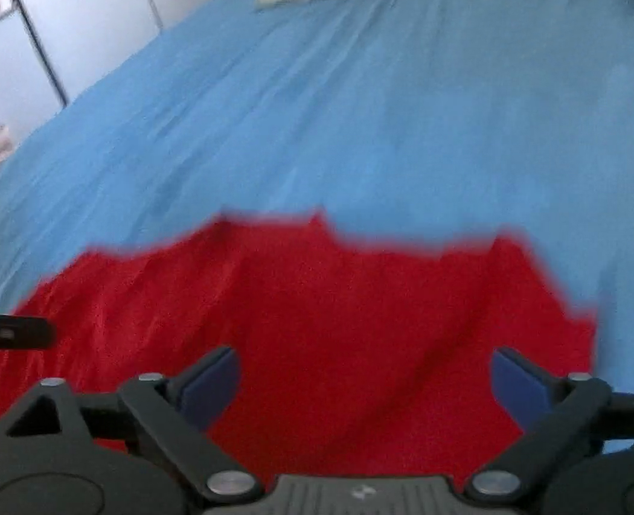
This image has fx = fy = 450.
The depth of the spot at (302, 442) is 18.4 cm.
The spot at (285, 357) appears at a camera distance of 22.0 cm.
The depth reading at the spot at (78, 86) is 91.6 cm.
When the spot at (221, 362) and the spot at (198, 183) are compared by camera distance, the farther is the spot at (198, 183).
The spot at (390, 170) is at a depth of 31.0 cm.
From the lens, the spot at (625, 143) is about 26.3 cm away.
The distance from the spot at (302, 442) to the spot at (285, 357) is 4.9 cm.
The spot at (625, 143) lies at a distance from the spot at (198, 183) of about 34.4 cm.
